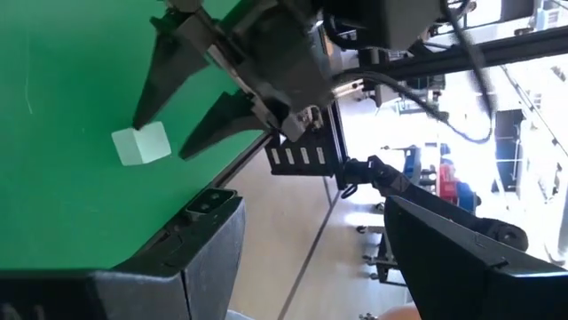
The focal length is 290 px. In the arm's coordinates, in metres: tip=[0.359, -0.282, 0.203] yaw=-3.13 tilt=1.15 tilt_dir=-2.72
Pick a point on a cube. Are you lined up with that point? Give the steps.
Cube: pixel (142, 145)
Where the gripper would land if lowered straight down: (43, 194)
Error right in the picture ≈ 0.052 m
Error up in the picture ≈ 0.036 m
Picture right, in the arm's axes = (cos(yaw), sin(yaw)) = (cos(-3.13), sin(-3.13)) = (-1.000, -0.012)
Picture up, in the arm's axes = (-sin(yaw), cos(yaw)) = (0.012, -1.000)
Move = error right × picture right + error up × picture up = 0.052 × (-1.000, -0.012) + 0.036 × (0.012, -1.000) = (-0.052, -0.037) m
Goal = tip + move = (0.359, -0.282) + (-0.052, -0.037) = (0.307, -0.319) m
Length of the move = √((-0.052)² + (-0.037)²) = 0.064 m
Lined up (within 0.02 m)? 0.064 ≥ 0.02, so no
